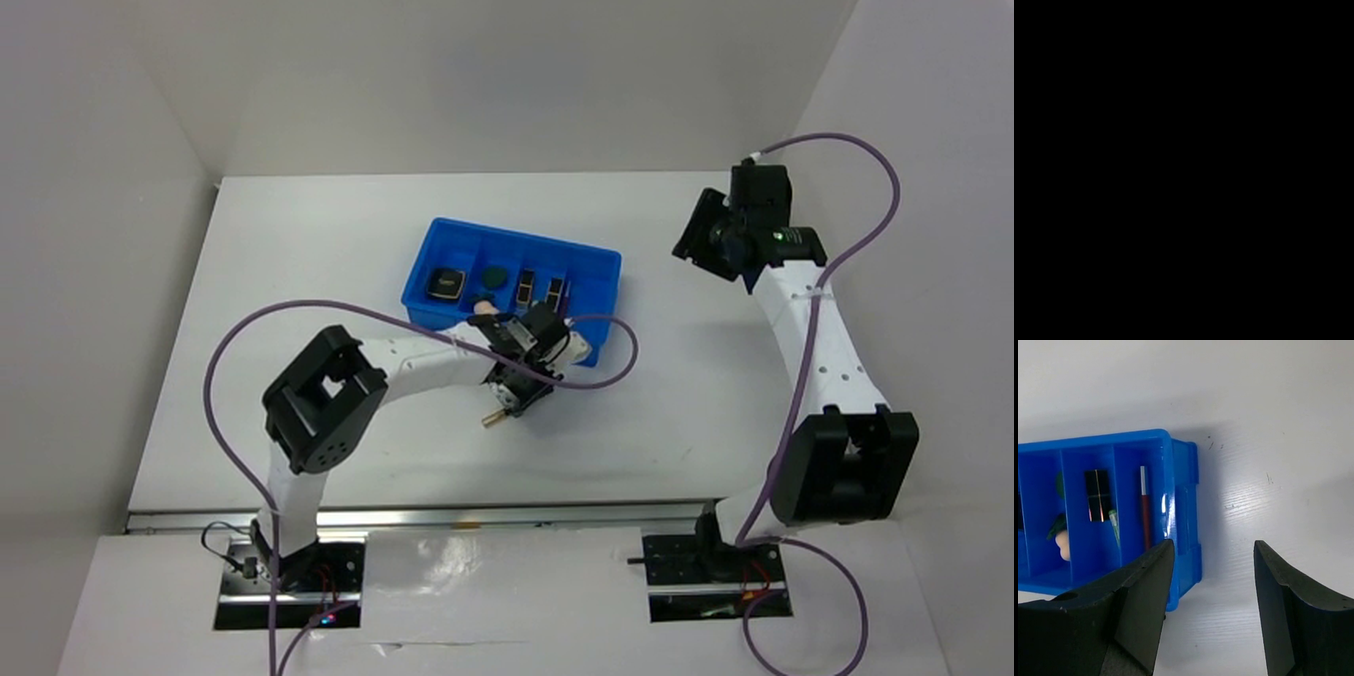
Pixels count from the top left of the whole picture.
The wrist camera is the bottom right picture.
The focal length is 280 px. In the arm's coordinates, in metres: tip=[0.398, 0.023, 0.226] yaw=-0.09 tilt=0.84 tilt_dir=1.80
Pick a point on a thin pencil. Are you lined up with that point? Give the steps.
Thin pencil: pixel (1144, 508)
Going straight down, the gripper lands at: (1276, 512)
Gap right in the picture ≈ -0.177 m
Gap up in the picture ≈ 0.000 m
Picture right, in the arm's axes = (cos(yaw), sin(yaw)) = (cos(-0.09), sin(-0.09)) = (0.996, -0.090)
Picture up, in the arm's axes = (-sin(yaw), cos(yaw)) = (0.090, 0.996)
Move = gap right × picture right + gap up × picture up = -0.177 × (0.996, -0.090) + 0.000 × (0.090, 0.996) = (-0.176, 0.016) m
Target = tip + move = (0.398, 0.023) + (-0.176, 0.016) = (0.222, 0.039) m
Distance to move = √((-0.176)² + 0.016²) = 0.177 m
Lined up (within 0.02 m)? 0.177 ≥ 0.02, so no
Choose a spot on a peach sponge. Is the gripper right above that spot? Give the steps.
Peach sponge: pixel (1062, 545)
Going straight down, the gripper lands at: (1276, 512)
Gap right in the picture ≈ -0.305 m
Gap up in the picture ≈ -0.058 m
Picture right, in the arm's axes = (cos(yaw), sin(yaw)) = (cos(-0.09), sin(-0.09)) = (0.996, -0.090)
Picture up, in the arm's axes = (-sin(yaw), cos(yaw)) = (0.090, 0.996)
Move = gap right × picture right + gap up × picture up = -0.305 × (0.996, -0.090) + (-0.058) × (0.090, 0.996) = (-0.309, -0.030) m
Target = tip + move = (0.398, 0.023) + (-0.309, -0.030) = (0.089, -0.007) m
Distance to move = √((-0.309)² + (-0.030)²) = 0.310 m
Lined up (within 0.02 m)? 0.310 ≥ 0.02, so no
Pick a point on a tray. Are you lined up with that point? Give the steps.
Tray: pixel (1182, 504)
Going straight down, the gripper lands at: (1276, 512)
Gap right in the picture ≈ -0.098 m
Gap up in the picture ≈ 0.009 m
Picture right, in the arm's axes = (cos(yaw), sin(yaw)) = (cos(-0.09), sin(-0.09)) = (0.996, -0.090)
Picture up, in the arm's axes = (-sin(yaw), cos(yaw)) = (0.090, 0.996)
Move = gap right × picture right + gap up × picture up = -0.098 × (0.996, -0.090) + 0.009 × (0.090, 0.996) = (-0.097, 0.018) m
Target = tip + move = (0.398, 0.023) + (-0.097, 0.018) = (0.301, 0.041) m
Distance to move = √((-0.097)² + 0.018²) = 0.099 m
Lined up (within 0.02 m)? 0.099 ≥ 0.02, so no
